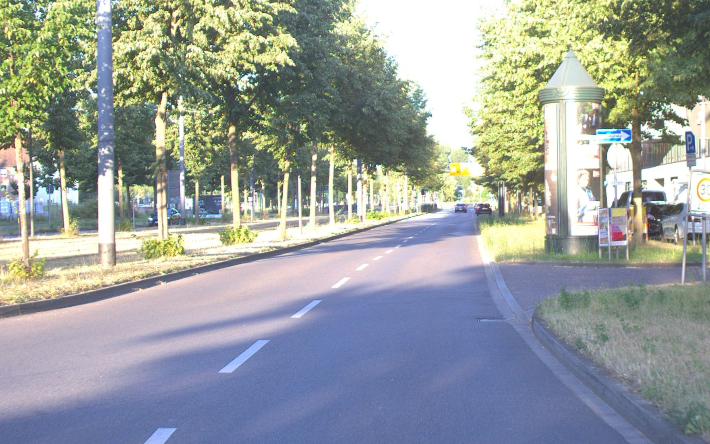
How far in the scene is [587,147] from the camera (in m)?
35.6

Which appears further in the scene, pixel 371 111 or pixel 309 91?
pixel 371 111

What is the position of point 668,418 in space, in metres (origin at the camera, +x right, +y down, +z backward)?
(1.96, 1.22, -8.65)

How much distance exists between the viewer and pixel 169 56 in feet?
100

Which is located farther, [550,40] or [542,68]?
[542,68]

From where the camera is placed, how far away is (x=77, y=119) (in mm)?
61191

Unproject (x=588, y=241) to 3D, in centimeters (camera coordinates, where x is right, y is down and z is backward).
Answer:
(602, 51, -3558)

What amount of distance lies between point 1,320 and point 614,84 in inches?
985

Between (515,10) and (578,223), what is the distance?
8.99 metres

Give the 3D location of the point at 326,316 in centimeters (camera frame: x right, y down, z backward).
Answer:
(-38, 125, -1838)

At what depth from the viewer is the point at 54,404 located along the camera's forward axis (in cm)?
1020

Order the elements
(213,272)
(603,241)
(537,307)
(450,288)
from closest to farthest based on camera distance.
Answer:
(537,307), (450,288), (213,272), (603,241)

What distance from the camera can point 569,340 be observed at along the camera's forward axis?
13875 mm

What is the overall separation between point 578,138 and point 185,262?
40.2 feet

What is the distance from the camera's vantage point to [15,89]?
72.9 feet

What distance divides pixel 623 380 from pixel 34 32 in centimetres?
1381

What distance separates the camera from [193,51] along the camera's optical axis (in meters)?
31.5

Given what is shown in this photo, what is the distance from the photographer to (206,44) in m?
31.3

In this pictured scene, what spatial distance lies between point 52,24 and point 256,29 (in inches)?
391

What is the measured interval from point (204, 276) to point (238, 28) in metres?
6.78

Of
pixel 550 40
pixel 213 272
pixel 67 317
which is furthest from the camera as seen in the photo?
pixel 550 40

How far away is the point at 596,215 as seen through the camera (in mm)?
35674

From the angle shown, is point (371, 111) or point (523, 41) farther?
point (371, 111)
